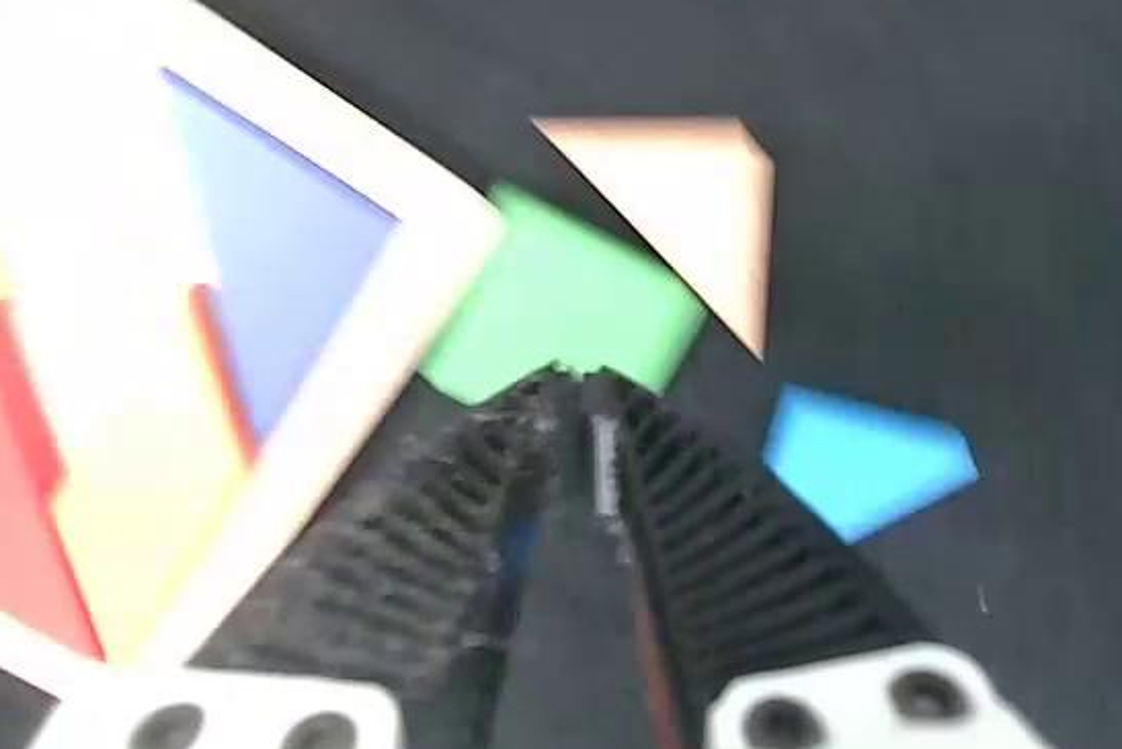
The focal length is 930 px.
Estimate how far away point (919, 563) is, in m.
0.18
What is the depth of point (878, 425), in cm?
16.9
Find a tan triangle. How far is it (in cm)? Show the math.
Position in the image: (686, 210)
Edges: (646, 239), (753, 137)
Size in pixels = sqrt((753 - 646)**2 + (239 - 137)**2) = 148 px
Real size ~ 2.6 cm
Distance from the camera = focal length * real size / size in pixels = 930 * 2.6 / 148 = 16.3 cm
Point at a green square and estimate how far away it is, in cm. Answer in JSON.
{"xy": [561, 314], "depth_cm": 16.0}
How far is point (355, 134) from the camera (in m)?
0.15
